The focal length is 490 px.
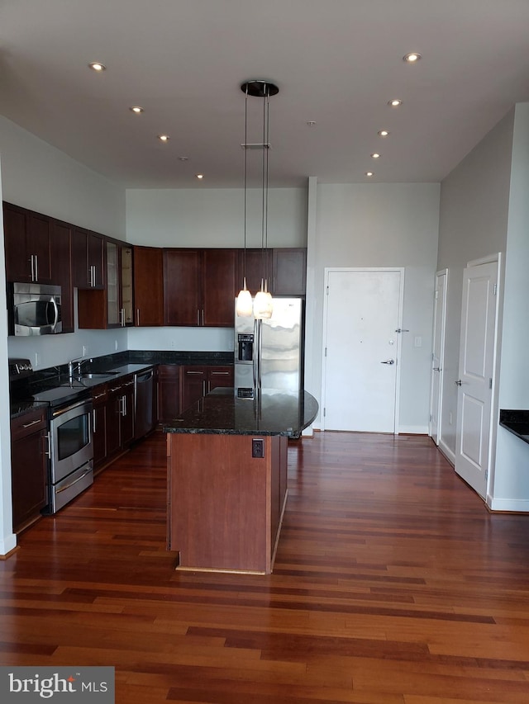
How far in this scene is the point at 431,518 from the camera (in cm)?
382

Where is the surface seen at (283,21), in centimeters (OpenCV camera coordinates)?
(10, -178, 263)

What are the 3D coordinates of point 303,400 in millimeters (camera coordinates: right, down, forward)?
(297, 369, 3705)

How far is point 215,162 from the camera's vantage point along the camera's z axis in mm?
5238

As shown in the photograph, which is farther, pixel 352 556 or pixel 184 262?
pixel 184 262

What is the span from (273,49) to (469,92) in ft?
4.93

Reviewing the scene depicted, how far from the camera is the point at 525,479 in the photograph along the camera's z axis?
12.8 ft

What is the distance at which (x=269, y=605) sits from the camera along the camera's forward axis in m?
2.67

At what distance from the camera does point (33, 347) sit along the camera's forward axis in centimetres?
445

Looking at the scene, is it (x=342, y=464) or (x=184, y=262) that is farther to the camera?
(x=184, y=262)

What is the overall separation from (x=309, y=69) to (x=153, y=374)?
13.1ft

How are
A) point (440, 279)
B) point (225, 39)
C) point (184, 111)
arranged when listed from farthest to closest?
1. point (440, 279)
2. point (184, 111)
3. point (225, 39)

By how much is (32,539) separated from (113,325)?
2686 mm

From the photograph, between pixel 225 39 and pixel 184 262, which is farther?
pixel 184 262

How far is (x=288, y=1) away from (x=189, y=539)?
3033 millimetres

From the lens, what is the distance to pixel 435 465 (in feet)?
16.9

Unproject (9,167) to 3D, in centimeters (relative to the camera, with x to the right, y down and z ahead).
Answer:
(-215, -156, 413)

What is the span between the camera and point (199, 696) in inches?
80.2

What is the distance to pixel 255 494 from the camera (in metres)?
2.95

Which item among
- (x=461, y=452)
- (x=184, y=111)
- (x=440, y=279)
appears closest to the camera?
(x=184, y=111)

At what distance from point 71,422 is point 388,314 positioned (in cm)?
402

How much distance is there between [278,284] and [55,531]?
150 inches

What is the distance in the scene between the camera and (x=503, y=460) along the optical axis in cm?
390
